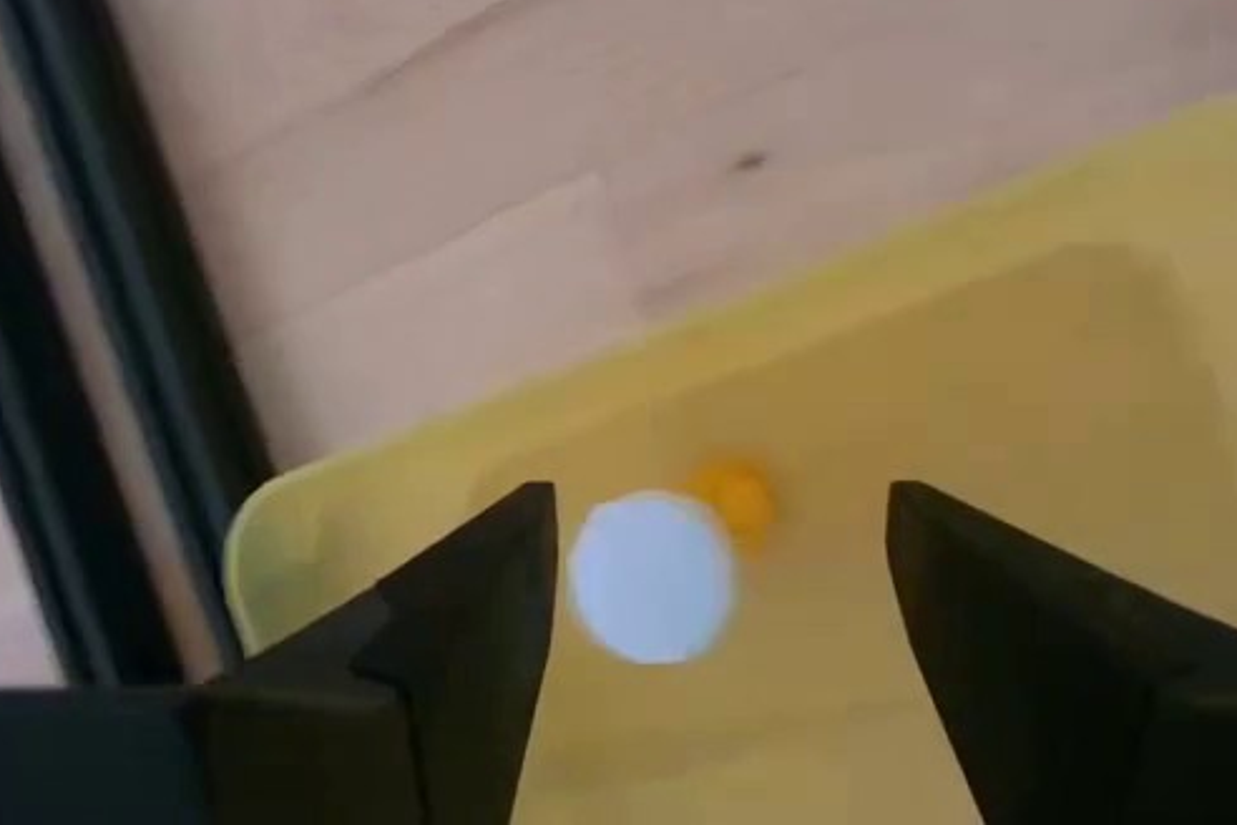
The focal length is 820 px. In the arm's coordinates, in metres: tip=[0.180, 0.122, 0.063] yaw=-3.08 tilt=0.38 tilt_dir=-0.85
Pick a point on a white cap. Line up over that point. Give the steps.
White cap: at (649, 559)
Going straight down, the gripper lands at: (780, 447)
Offset right in the picture ≈ -0.015 m
Offset up in the picture ≈ -0.010 m
Picture right, in the arm's axes = (cos(yaw), sin(yaw)) = (cos(-3.08), sin(-3.08)) = (-0.998, -0.062)
Picture up, in the arm's axes = (-sin(yaw), cos(yaw)) = (0.062, -0.998)
Move = offset right * picture right + offset up * picture up = -0.015 * (-0.998, -0.062) + (-0.010) * (0.062, -0.998) = (0.014, 0.011) m
Target = tip + move = (0.180, 0.122) + (0.014, 0.011) = (0.194, 0.133) m
Length of the move = sqrt(0.014^2 + 0.011^2) = 0.018 m
Already lined up (within 0.02 m)? 0.018 < 0.02, so yes
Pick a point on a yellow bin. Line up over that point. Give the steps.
Yellow bin: at (1135, 350)
Going straight down, the gripper lands at: (780, 447)
Offset right in the picture ≈ 0.071 m
Offset up in the picture ≈ 0.022 m
Picture right, in the arm's axes = (cos(yaw), sin(yaw)) = (cos(-3.08), sin(-3.08)) = (-0.998, -0.062)
Picture up, in the arm's axes = (-sin(yaw), cos(yaw)) = (0.062, -0.998)
Move = offset right * picture right + offset up * picture up = 0.071 * (-0.998, -0.062) + 0.022 * (0.062, -0.998) = (-0.069, -0.026) m
Target = tip + move = (0.180, 0.122) + (-0.069, -0.026) = (0.111, 0.096) m
Length of the move = sqrt((-0.069)^2 + (-0.026)^2) = 0.074 m
Already lined up (within 0.02 m)? 0.074 >= 0.02, so no
